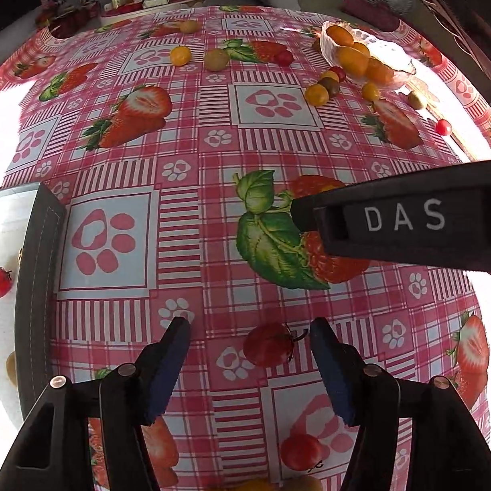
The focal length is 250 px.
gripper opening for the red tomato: 2.2 centimetres.
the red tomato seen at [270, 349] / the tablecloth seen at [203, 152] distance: 13.2 centimetres.
